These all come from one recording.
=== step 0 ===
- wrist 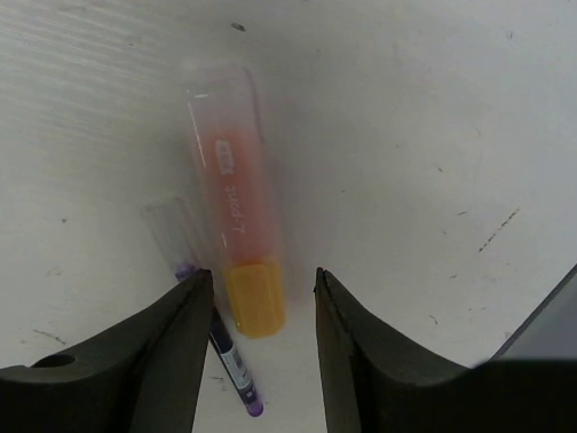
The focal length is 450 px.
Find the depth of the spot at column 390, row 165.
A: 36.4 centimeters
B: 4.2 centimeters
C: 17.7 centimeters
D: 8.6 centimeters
C: 17.7 centimeters
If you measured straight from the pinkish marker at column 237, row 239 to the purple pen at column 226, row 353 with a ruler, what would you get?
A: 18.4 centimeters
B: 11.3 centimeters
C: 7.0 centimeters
C: 7.0 centimeters
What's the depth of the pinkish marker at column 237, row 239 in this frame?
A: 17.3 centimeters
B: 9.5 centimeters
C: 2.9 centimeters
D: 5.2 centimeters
A: 17.3 centimeters
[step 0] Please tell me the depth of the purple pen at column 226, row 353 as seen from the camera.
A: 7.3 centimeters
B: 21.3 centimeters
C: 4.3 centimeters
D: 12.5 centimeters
B: 21.3 centimeters
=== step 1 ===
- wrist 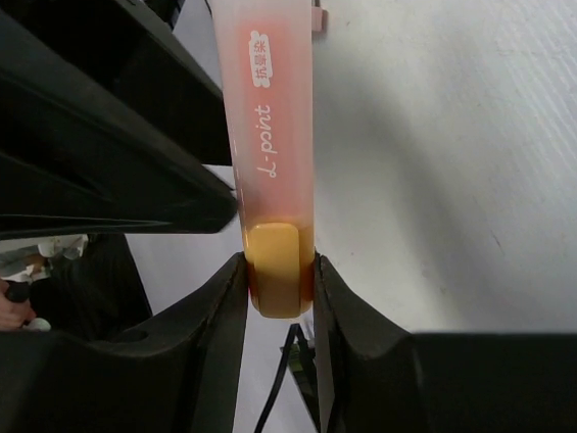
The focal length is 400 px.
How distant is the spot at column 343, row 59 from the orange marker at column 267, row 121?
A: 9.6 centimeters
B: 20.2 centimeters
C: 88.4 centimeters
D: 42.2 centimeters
B: 20.2 centimeters
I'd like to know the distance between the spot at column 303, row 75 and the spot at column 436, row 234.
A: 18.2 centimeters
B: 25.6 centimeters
A: 18.2 centimeters
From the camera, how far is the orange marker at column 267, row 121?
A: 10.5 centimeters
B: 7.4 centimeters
A: 10.5 centimeters
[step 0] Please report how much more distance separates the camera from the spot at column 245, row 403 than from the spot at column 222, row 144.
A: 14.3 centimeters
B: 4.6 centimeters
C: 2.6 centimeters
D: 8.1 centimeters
D: 8.1 centimeters
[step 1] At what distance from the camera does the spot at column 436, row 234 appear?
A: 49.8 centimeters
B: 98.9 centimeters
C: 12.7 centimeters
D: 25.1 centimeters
D: 25.1 centimeters
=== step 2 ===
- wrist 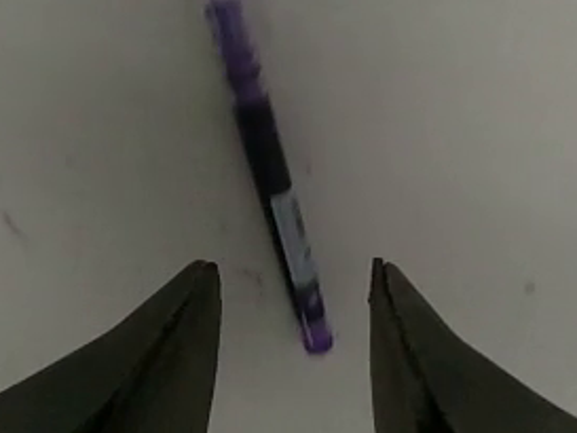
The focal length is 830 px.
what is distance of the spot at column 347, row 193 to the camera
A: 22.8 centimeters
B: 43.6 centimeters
A: 22.8 centimeters
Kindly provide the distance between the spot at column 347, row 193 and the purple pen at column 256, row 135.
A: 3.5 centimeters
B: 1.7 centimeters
A: 3.5 centimeters
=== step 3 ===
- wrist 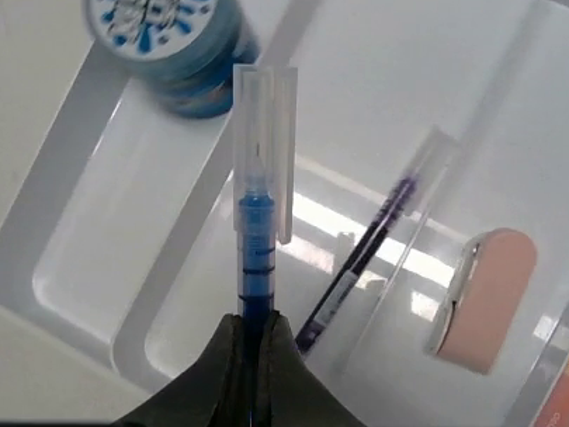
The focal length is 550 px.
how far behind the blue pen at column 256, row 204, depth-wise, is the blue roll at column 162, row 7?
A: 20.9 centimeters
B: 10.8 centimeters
B: 10.8 centimeters
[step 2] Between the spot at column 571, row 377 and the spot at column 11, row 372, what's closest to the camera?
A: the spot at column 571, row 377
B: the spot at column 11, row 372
B: the spot at column 11, row 372
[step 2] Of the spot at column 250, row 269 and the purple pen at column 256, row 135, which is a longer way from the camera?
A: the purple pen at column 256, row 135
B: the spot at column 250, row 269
B: the spot at column 250, row 269
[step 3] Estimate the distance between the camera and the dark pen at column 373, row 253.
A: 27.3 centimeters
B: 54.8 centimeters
A: 27.3 centimeters
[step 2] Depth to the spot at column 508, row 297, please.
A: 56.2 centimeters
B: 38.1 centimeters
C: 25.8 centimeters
C: 25.8 centimeters
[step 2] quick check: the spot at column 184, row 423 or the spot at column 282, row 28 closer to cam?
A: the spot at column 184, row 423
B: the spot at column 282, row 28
A: the spot at column 184, row 423
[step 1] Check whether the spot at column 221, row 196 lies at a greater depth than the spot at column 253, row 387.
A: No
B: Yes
A: No
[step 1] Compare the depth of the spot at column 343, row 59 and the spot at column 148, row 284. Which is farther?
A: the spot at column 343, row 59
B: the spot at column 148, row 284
B: the spot at column 148, row 284
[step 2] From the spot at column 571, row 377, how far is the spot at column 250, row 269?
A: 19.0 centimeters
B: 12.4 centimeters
B: 12.4 centimeters
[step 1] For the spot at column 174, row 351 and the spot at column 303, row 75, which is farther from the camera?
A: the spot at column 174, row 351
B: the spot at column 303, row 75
B: the spot at column 303, row 75
